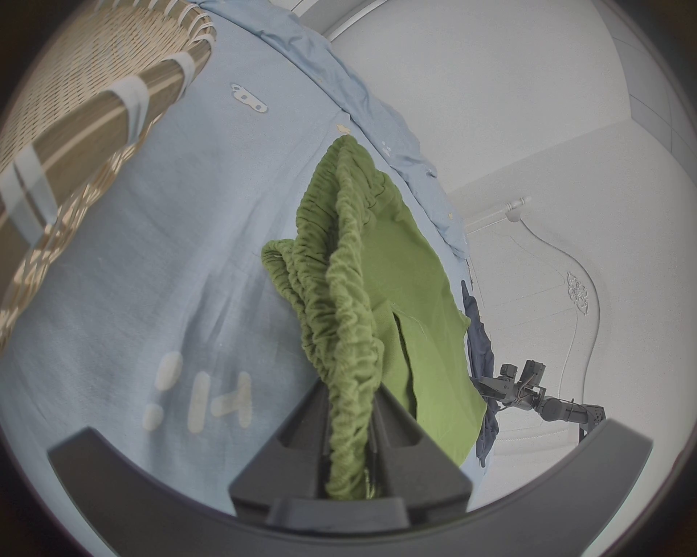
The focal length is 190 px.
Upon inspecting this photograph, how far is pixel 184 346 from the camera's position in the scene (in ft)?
0.203

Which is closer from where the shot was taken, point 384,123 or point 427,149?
point 384,123

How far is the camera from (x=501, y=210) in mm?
1014

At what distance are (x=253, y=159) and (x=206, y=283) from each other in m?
0.104

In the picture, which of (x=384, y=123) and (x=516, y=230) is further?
(x=516, y=230)

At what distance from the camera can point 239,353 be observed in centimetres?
8.0

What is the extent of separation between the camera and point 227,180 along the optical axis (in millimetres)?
101

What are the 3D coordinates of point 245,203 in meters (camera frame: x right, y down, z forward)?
(-0.066, -0.049, 0.108)

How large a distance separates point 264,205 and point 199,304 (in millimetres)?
78

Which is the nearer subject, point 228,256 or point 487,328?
point 228,256

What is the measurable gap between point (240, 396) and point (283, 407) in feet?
0.083

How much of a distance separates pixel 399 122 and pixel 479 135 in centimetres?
114.8

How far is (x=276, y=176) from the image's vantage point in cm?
13.5

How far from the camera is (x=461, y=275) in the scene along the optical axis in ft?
2.405

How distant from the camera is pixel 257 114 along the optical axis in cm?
13.8

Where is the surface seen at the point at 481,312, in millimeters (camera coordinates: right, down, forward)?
(736, 187, 898)

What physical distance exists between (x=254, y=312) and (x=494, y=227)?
141.7 centimetres

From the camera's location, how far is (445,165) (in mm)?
1323

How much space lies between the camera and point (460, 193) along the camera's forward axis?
1447 mm

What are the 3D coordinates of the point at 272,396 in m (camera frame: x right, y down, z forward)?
(-0.039, 0.062, 0.085)

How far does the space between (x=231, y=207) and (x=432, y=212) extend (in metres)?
0.618

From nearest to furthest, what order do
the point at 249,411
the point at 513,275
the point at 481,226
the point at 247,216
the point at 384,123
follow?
the point at 249,411
the point at 247,216
the point at 384,123
the point at 513,275
the point at 481,226

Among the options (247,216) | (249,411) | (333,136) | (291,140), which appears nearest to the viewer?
(249,411)
